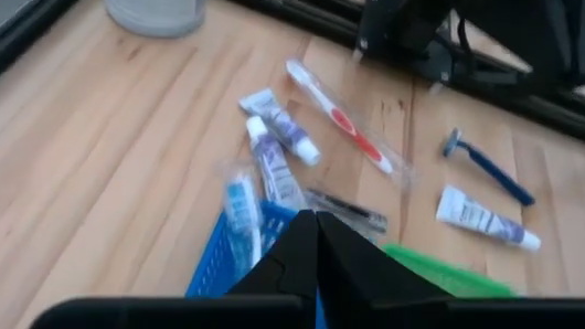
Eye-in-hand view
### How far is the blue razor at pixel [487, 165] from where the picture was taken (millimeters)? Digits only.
394

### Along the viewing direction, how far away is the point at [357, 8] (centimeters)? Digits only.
46.8

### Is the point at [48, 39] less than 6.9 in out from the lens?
no

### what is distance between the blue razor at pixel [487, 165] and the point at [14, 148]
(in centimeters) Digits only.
45.1

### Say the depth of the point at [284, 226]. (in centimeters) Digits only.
26.2

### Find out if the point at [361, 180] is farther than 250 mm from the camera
yes

